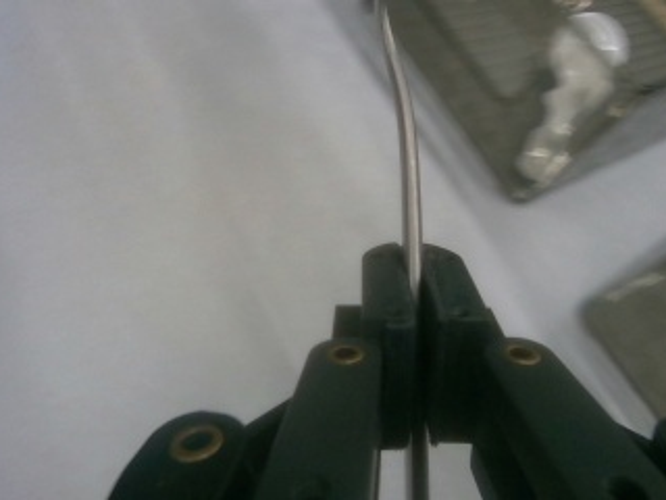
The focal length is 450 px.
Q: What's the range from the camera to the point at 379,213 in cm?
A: 19
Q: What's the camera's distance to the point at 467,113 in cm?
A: 21
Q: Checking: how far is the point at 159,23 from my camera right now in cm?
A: 21
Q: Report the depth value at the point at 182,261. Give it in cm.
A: 16
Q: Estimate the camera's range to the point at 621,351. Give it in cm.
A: 18
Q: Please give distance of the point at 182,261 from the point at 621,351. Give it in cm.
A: 18
